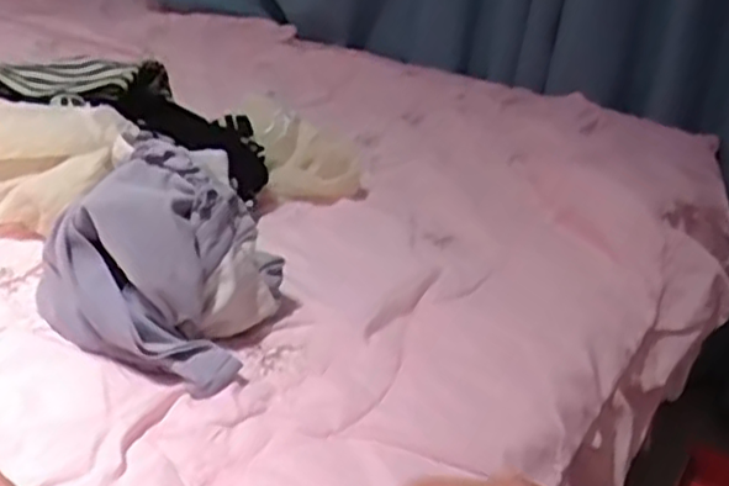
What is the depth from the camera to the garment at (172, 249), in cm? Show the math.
Edges: (42, 255), (242, 365)
True size across the view ~ 17.0 cm
Size in pixels = sqrt((242 - 42)**2 + (365 - 255)**2) = 228 px
Focal length ~ 790 px
Depth = focal length * true size / size in pixels = 790 * 17.0 / 228 = 58.9 cm
